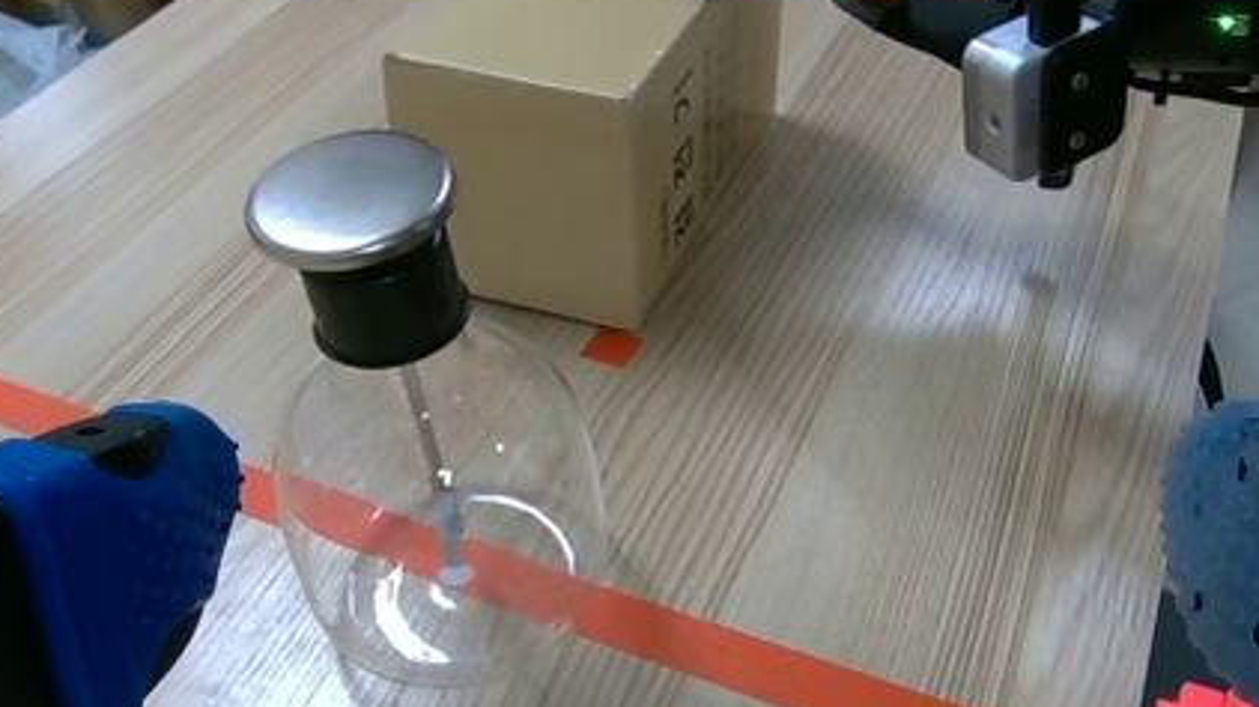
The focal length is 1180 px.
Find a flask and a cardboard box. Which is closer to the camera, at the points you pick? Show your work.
Flask: at (437, 472), depth ≈ 30.8 cm
Cardboard box: at (595, 114), depth ≈ 39.9 cm
Depths: 30.8 < 39.9
Answer: flask
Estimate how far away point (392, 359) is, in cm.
28.6
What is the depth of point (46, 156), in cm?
59.2
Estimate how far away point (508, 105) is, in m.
0.41
